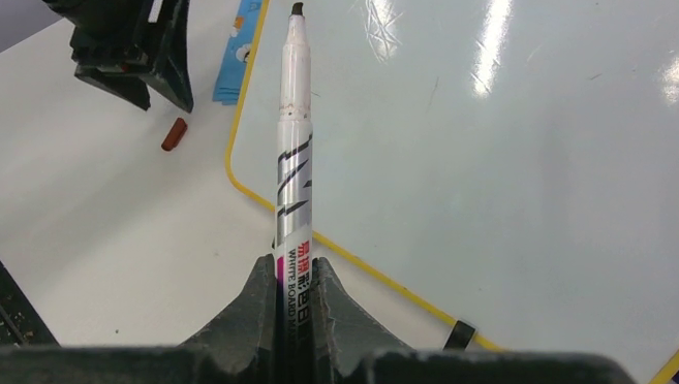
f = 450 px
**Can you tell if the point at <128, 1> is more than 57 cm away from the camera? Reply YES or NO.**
NO.

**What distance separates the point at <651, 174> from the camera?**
24.8 cm.

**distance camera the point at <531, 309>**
28.9 cm.

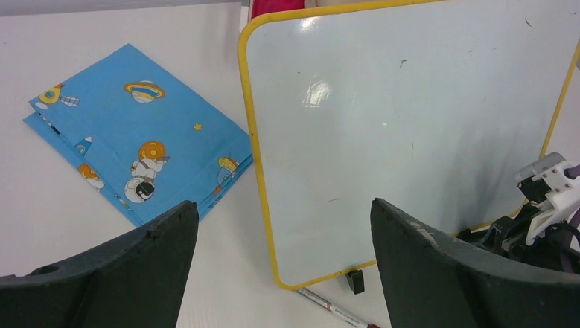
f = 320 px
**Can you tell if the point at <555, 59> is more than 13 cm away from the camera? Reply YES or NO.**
YES.

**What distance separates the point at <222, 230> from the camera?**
40.0 cm.

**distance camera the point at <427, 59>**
27.8 cm.

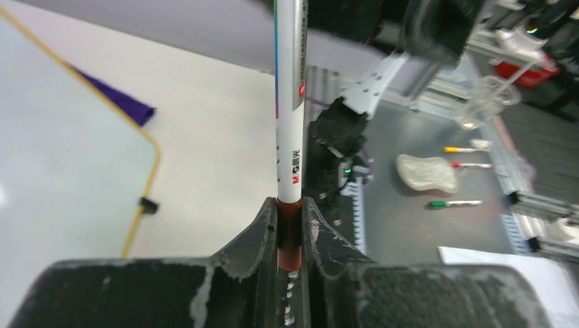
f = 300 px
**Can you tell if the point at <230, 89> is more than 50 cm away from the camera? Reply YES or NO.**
YES.

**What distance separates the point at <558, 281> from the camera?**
57.9 cm.

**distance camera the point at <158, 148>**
48.1 cm.

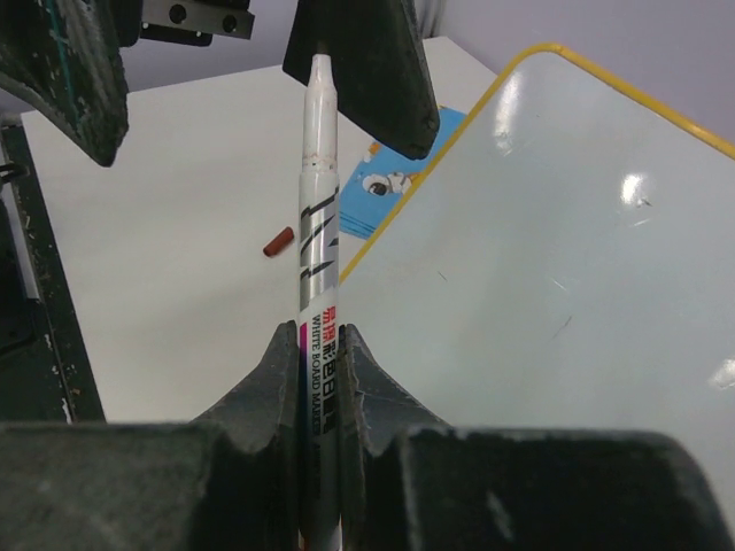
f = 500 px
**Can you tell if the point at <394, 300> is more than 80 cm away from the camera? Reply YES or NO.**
NO.

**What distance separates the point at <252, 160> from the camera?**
60.9 cm.

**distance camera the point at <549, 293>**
33.9 cm.

